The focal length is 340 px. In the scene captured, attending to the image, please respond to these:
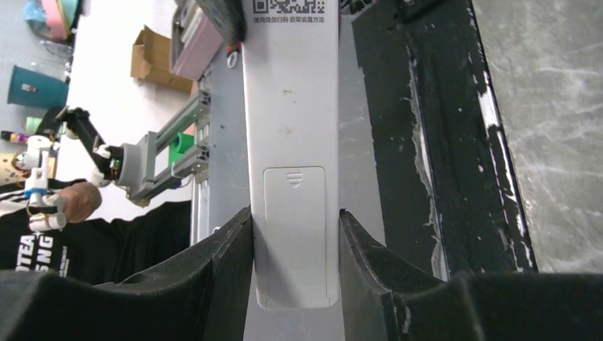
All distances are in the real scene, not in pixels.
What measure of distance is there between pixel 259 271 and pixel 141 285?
0.07 m

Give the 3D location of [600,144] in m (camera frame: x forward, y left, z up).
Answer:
(0.205, -0.188, 0.017)

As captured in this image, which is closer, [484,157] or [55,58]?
[484,157]

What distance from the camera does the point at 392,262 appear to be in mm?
86

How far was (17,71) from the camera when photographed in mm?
2064

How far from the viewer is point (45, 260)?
0.85m

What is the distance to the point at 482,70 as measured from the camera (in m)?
0.27

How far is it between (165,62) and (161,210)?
5.986 ft

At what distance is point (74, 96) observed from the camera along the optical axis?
222.1 cm

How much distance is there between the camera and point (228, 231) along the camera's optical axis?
0.11 meters

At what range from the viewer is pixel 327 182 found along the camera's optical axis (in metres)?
0.13

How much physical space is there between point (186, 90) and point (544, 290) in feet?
9.23

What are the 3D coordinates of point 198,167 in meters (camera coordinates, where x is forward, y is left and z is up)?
(0.659, 0.199, 0.006)

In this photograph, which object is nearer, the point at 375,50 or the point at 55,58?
the point at 375,50

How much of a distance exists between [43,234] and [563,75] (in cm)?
109.6

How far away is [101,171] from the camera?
32.56 inches

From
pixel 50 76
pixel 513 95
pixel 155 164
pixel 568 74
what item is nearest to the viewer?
pixel 568 74

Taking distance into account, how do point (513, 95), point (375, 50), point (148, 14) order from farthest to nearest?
point (148, 14) → point (375, 50) → point (513, 95)

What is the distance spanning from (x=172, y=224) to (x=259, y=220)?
0.82 metres

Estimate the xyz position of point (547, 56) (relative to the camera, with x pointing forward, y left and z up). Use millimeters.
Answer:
(236, -177, 82)

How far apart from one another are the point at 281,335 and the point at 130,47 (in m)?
2.69

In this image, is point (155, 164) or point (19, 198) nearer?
point (155, 164)

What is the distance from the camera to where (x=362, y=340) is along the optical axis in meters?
0.07
